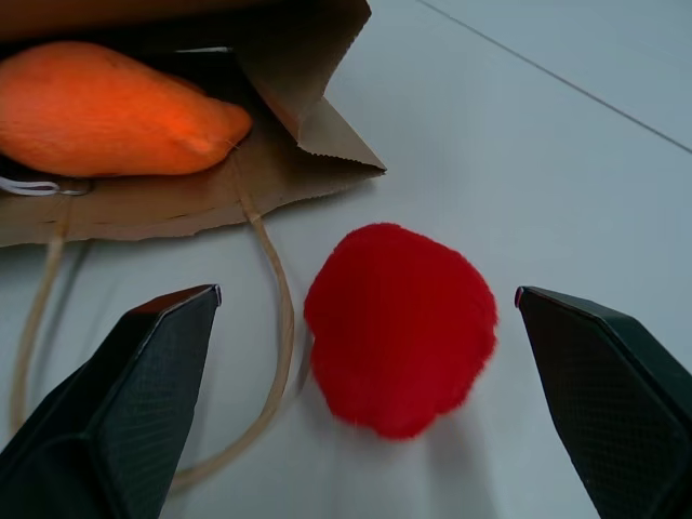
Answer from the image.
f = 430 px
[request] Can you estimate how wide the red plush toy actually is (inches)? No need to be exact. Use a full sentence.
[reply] The red plush toy measures 2 in across.
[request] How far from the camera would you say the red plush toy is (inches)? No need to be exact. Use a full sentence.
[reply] The range from the camera to the red plush toy is 4 in.
